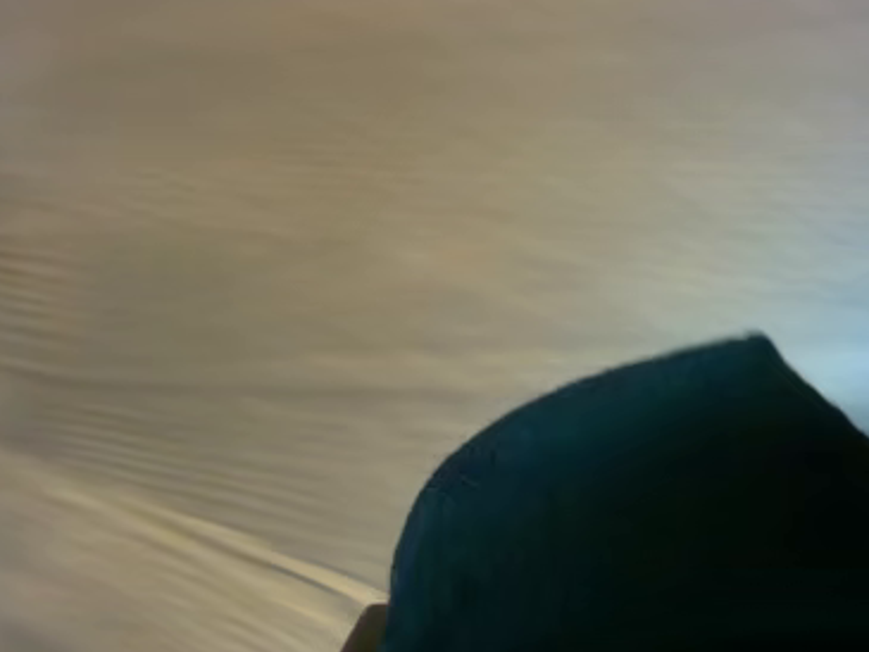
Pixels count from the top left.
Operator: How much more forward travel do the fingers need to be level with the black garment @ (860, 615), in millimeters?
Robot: 86
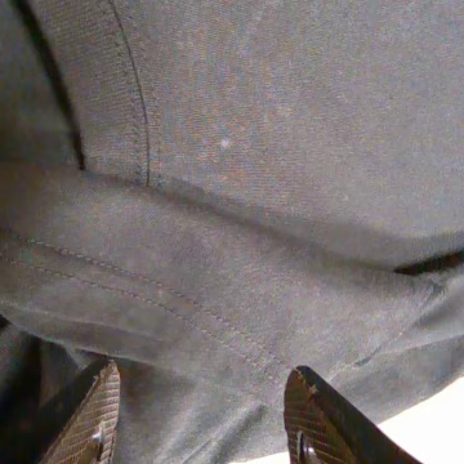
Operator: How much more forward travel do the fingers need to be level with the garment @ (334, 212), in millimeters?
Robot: 77
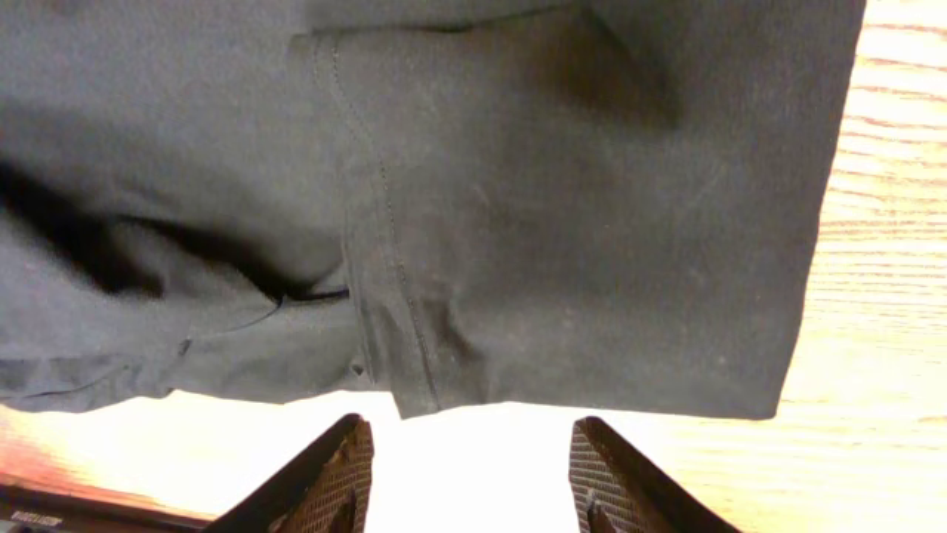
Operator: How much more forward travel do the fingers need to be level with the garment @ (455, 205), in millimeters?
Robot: 119
